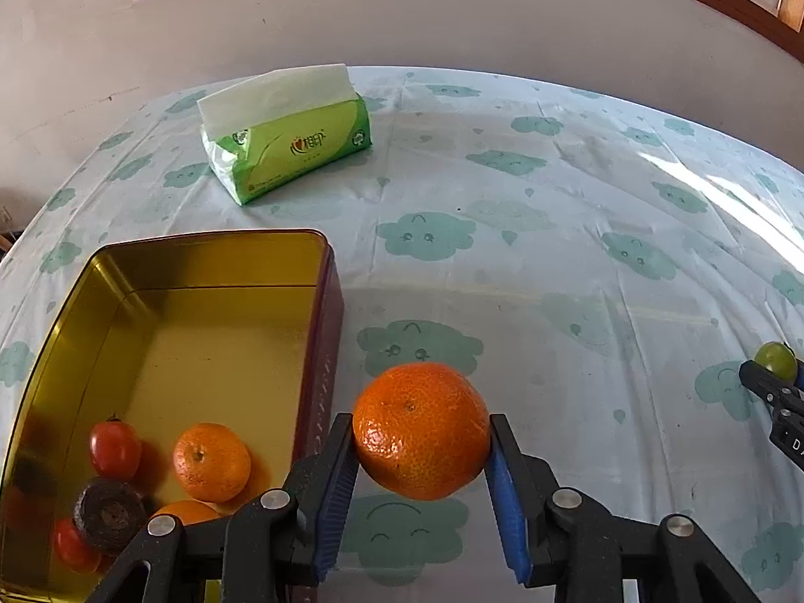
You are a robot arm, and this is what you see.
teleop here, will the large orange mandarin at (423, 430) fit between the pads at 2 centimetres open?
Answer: Nope
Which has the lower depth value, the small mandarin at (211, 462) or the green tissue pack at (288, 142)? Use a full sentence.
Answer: In this photo, of the small mandarin at (211, 462) and the green tissue pack at (288, 142), the one closer to the camera is the small mandarin.
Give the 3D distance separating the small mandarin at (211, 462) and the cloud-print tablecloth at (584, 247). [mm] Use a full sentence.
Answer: The distance from the small mandarin at (211, 462) to the cloud-print tablecloth at (584, 247) is 269 millimetres.
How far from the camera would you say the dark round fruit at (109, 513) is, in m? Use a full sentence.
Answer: In camera coordinates, the dark round fruit at (109, 513) has a depth of 0.125 metres.
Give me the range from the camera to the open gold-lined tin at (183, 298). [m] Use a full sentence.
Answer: The distance from the camera to the open gold-lined tin at (183, 298) is 0.230 metres.
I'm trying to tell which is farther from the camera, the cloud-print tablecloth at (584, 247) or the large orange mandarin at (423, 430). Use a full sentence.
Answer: Seen from the camera, of the cloud-print tablecloth at (584, 247) and the large orange mandarin at (423, 430) the further one is the cloud-print tablecloth.
